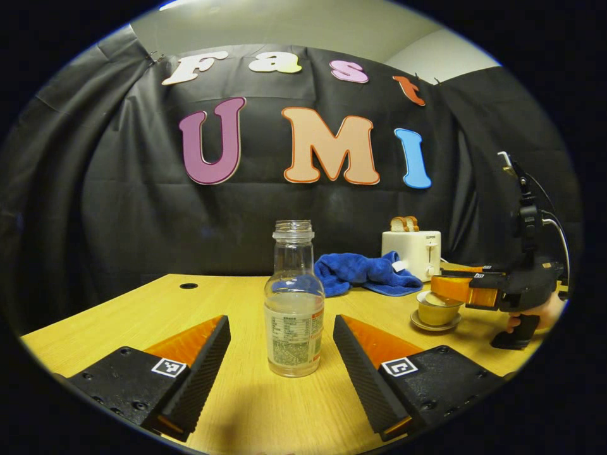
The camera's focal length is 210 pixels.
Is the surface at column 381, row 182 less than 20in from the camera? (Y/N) N.
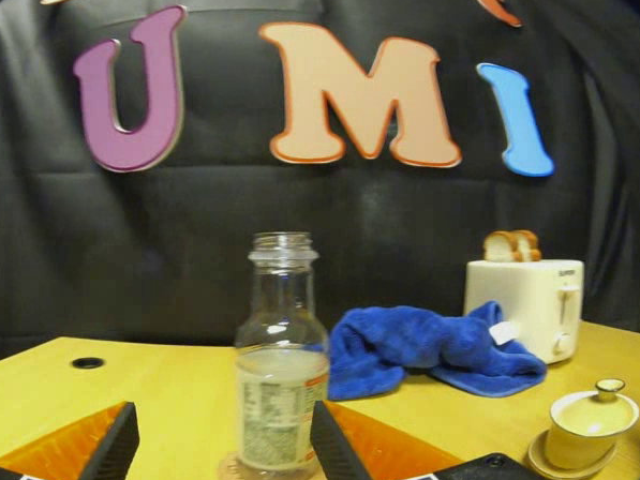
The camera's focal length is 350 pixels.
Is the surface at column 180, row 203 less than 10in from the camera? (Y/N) N.
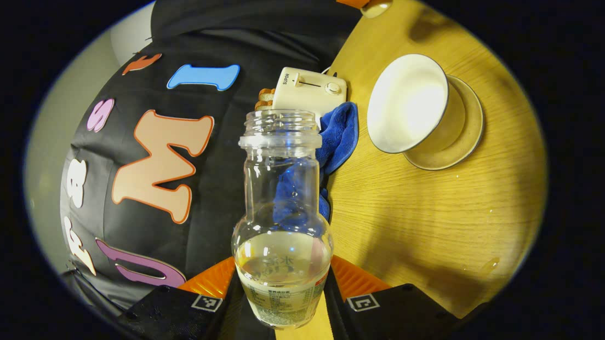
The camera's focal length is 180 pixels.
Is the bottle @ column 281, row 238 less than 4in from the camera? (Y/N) Y.
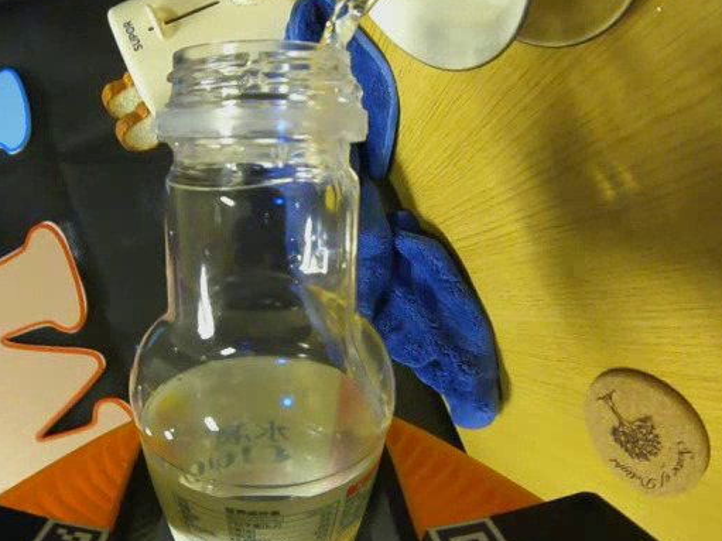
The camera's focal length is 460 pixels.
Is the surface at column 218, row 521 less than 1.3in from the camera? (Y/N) N.
